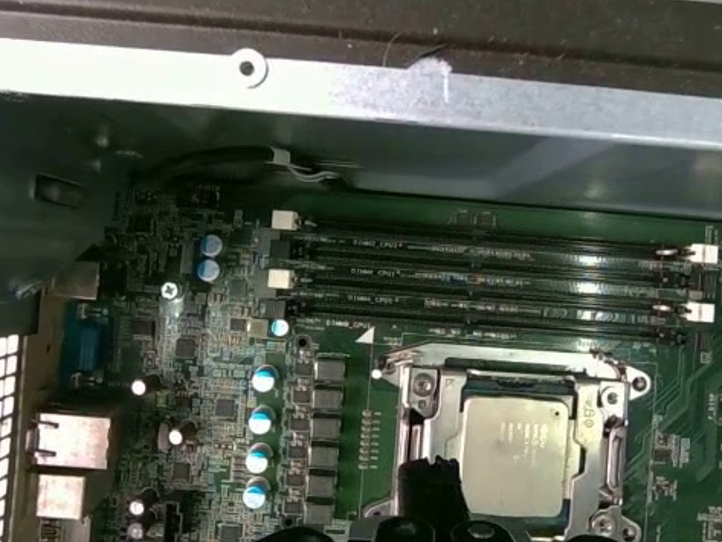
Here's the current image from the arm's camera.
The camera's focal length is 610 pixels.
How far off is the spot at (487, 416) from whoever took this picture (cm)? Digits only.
21.8
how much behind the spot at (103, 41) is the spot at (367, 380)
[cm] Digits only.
15.0
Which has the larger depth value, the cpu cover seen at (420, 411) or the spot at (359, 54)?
cpu cover seen at (420, 411)
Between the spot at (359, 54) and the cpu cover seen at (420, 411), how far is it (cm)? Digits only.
16.8
